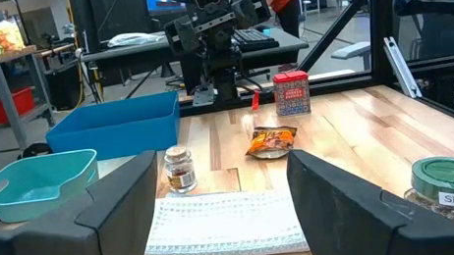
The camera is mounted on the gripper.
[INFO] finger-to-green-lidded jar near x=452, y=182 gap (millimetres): 196
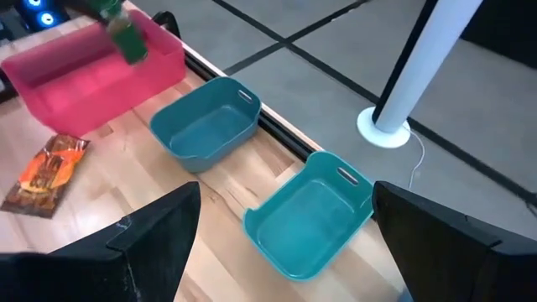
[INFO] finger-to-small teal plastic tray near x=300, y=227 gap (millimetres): 268
